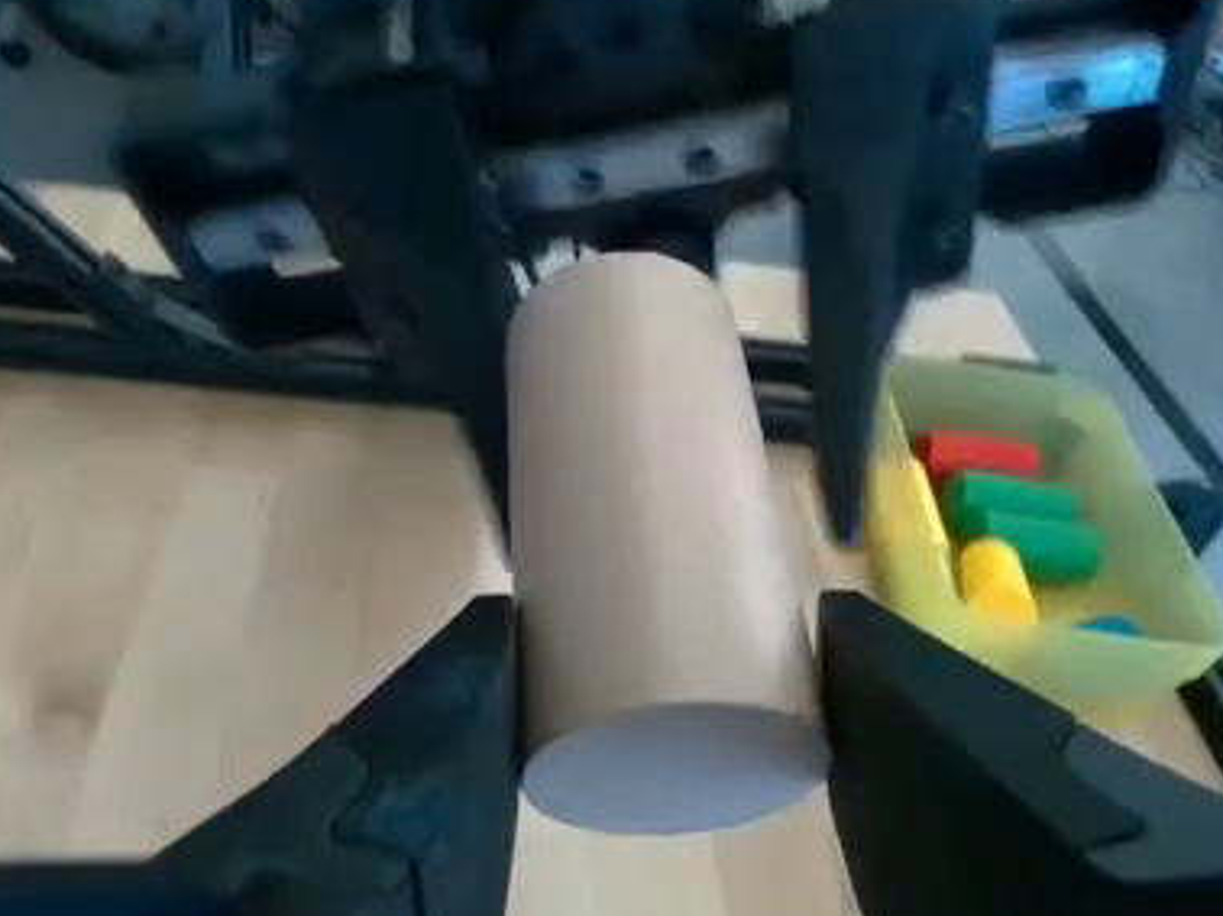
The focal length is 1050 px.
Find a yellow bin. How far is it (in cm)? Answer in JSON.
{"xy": [1104, 674], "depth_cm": 43.7}
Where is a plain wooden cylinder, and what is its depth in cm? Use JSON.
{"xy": [671, 697], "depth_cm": 8.8}
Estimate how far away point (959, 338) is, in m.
0.699
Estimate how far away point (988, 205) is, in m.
0.192
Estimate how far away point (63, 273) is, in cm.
50.7
